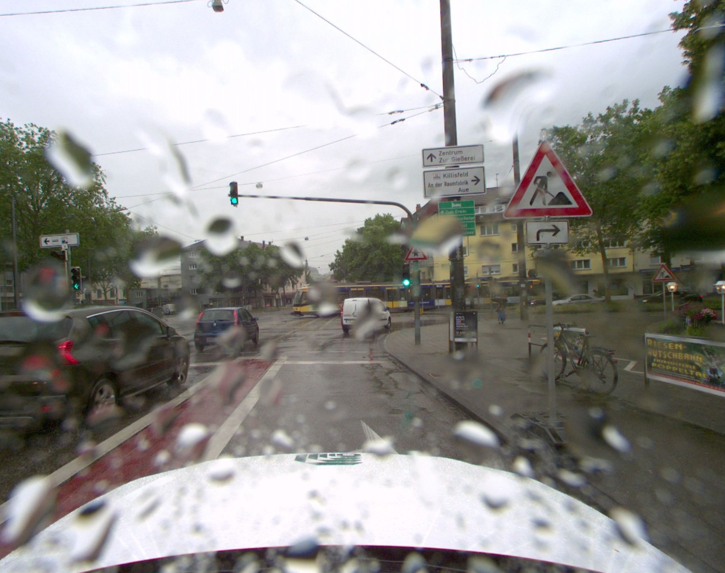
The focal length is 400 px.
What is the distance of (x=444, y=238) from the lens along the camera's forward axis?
12.0 m

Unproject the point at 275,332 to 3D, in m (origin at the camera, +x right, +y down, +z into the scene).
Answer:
(-4.64, 2.39, 20.77)

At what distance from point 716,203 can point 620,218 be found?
72.0 ft

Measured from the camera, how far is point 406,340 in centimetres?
1638

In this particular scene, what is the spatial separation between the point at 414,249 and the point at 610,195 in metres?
24.0

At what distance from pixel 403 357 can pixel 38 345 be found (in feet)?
26.9

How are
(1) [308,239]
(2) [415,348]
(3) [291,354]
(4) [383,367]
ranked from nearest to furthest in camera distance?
(4) [383,367] → (3) [291,354] → (2) [415,348] → (1) [308,239]

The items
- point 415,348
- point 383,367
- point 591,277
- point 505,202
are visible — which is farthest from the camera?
point 591,277

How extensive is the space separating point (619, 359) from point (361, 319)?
14.1 meters

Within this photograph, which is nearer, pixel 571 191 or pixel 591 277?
pixel 571 191

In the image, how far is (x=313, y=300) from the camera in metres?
38.9

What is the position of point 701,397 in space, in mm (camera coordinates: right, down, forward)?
(5694, 1868, 7414)

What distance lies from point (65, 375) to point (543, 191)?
213 inches

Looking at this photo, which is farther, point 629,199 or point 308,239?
point 308,239

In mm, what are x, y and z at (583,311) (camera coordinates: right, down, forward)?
(17286, 2008, 33946)

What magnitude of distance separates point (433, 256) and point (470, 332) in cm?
239

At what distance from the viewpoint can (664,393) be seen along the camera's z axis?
7.52 m

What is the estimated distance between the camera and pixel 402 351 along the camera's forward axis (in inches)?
500

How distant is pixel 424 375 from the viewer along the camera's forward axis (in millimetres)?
8192

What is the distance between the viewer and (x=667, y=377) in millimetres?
5610

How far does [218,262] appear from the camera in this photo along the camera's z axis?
7417 centimetres

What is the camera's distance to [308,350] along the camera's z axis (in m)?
13.0

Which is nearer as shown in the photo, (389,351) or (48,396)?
(48,396)
